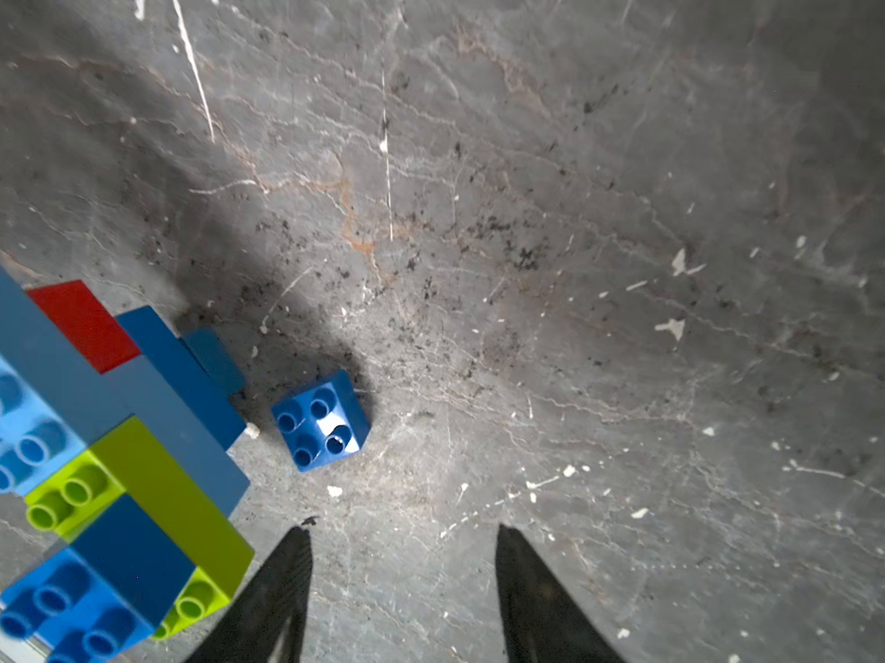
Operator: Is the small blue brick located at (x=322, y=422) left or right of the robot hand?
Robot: Left.
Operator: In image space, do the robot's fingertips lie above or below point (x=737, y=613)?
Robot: Above.
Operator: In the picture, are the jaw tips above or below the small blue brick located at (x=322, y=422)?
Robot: Below.
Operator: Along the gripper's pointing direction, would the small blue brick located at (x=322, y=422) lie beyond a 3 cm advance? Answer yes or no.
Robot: Yes.
